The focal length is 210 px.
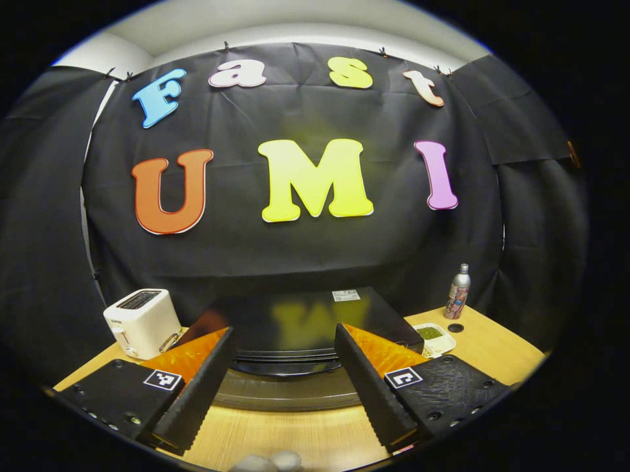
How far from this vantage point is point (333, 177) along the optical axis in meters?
0.57

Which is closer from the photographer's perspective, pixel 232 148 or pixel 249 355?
pixel 249 355

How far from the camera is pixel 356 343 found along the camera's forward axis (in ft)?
0.36

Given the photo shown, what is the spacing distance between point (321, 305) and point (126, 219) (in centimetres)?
64.7

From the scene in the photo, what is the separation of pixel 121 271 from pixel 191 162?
482mm

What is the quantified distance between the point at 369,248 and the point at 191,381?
1.873 feet

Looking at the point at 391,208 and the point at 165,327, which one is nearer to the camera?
the point at 165,327

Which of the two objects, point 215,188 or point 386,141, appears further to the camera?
point 386,141

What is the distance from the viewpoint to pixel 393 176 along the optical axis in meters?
0.60

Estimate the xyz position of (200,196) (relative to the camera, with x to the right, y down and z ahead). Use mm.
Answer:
(-316, -130, 513)

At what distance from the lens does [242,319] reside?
0.27 meters

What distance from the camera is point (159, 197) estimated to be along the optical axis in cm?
48.8

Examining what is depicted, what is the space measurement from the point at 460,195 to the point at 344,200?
0.48 meters

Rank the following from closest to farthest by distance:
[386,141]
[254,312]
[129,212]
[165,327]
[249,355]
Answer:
1. [249,355]
2. [254,312]
3. [165,327]
4. [129,212]
5. [386,141]

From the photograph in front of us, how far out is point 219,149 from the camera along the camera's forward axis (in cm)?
52.4

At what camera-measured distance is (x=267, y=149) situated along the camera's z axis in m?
0.55

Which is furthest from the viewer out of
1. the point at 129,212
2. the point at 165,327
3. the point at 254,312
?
the point at 129,212

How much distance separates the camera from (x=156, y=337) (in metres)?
0.31

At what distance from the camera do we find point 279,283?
55.0cm

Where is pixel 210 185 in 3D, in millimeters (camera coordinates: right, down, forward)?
(-288, -163, 519)

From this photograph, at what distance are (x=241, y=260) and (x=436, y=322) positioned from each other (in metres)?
0.58

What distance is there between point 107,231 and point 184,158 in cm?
39.1

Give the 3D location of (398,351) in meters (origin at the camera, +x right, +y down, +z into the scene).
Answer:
(0.049, 0.072, 0.094)
